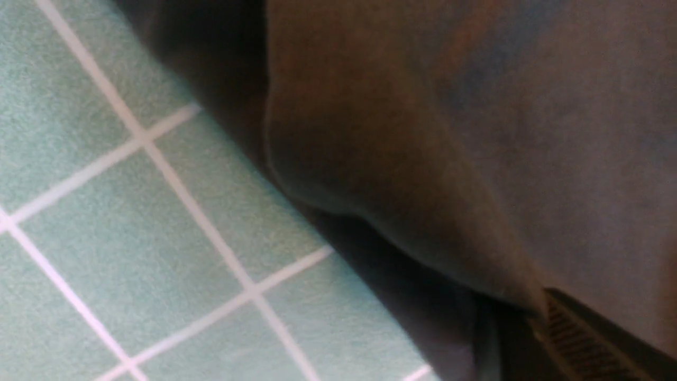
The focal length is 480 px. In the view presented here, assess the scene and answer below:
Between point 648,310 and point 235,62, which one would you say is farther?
point 648,310

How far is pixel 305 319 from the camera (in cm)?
13.9

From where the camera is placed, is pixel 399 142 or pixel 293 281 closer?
pixel 399 142

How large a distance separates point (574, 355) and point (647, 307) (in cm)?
7.4

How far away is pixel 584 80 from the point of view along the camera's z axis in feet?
0.419

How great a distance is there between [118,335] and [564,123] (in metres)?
0.136

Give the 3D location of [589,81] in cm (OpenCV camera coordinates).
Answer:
(6.4, -3.1, 12.8)

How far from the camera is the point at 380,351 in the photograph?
142mm

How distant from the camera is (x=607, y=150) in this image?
0.435 feet

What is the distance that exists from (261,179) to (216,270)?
0.029m

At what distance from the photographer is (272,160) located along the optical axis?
0.118m

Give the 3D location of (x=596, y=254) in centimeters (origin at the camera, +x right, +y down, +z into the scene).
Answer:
(7.2, 1.6, 13.9)

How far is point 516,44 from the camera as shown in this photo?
124 mm

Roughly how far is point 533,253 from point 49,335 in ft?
0.452

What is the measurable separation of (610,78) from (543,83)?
0.018m

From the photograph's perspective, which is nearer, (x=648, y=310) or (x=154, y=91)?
(x=154, y=91)

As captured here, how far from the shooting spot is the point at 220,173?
126 mm

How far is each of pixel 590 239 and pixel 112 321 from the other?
5.40 inches

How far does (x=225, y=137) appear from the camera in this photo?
124 millimetres

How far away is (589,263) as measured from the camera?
0.140 metres

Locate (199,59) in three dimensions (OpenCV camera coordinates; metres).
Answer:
(-0.036, -0.034, 0.116)
